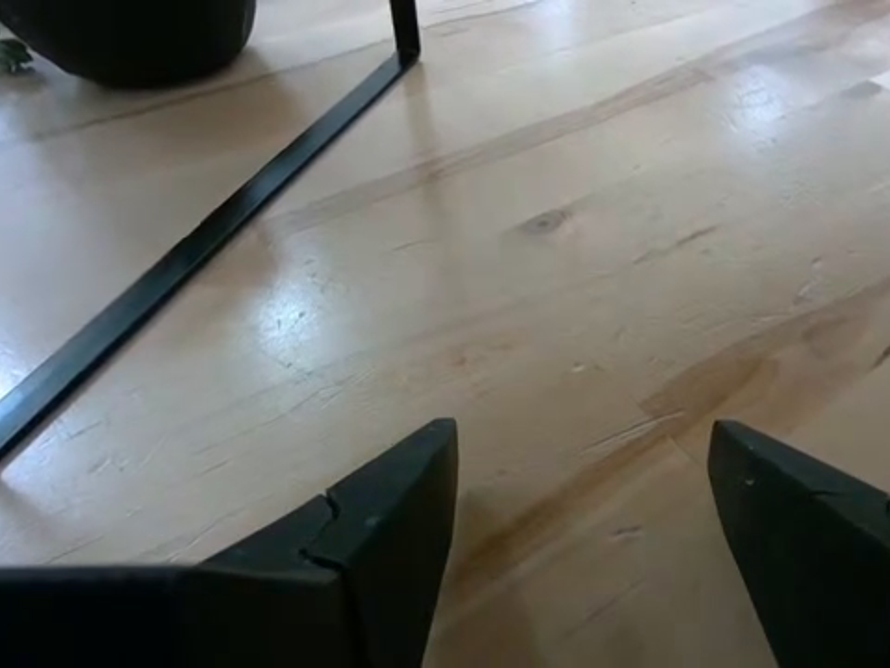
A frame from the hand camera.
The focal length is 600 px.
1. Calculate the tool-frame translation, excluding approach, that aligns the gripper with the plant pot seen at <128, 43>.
6.0 inches to the left; 3.2 inches up
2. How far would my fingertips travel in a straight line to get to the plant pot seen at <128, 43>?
8.7 inches
